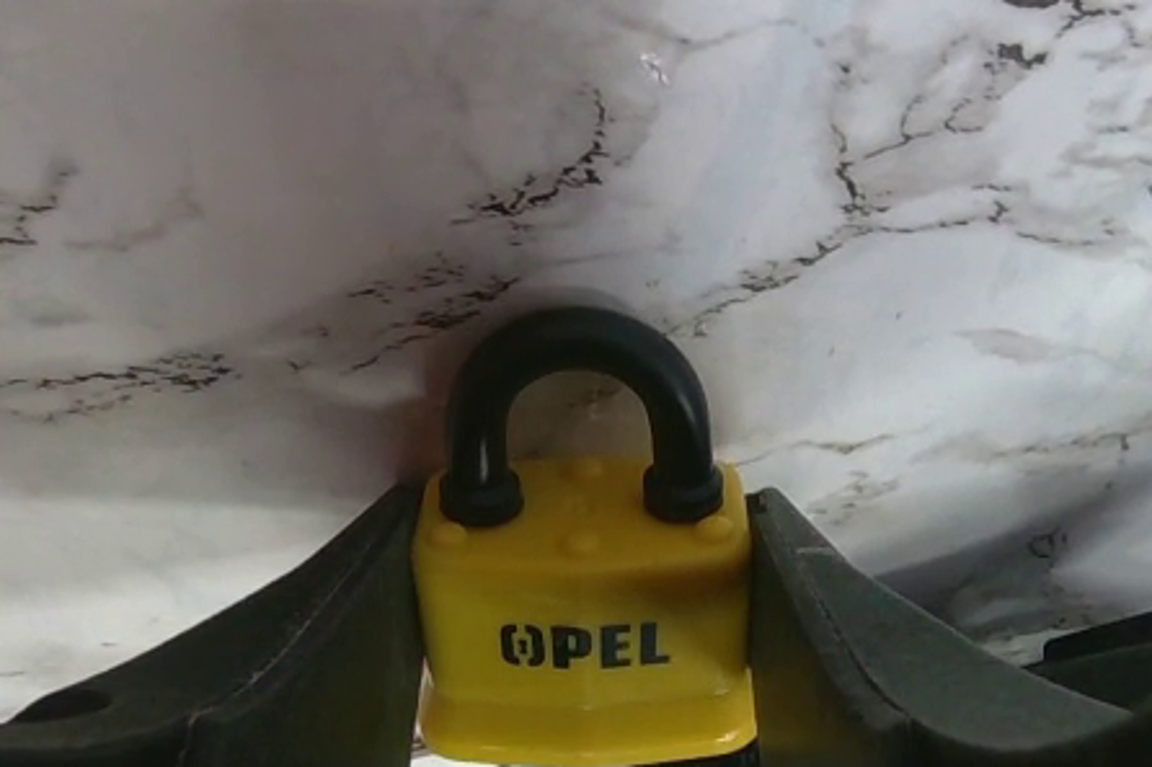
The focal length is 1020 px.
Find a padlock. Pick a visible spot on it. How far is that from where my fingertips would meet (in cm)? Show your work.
Where the fingertips would meet: pixel (588, 501), depth ≈ 14.9 cm
Padlock: pixel (582, 582), depth ≈ 12.5 cm
Forward = object depth - fingertip depth = 12.5 - 14.9 = -2.4 cm
Right of the fingertips ≈ 0.0 cm
Down from the fingertips ≈ 0.7 cm
Straight-line distance = √(forward² + right² + down²) = √((-2.4)² + 0.0² + 0.7²) = 2.5 cm
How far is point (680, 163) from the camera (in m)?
0.113
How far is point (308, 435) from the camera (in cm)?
13.3
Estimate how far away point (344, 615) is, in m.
0.095
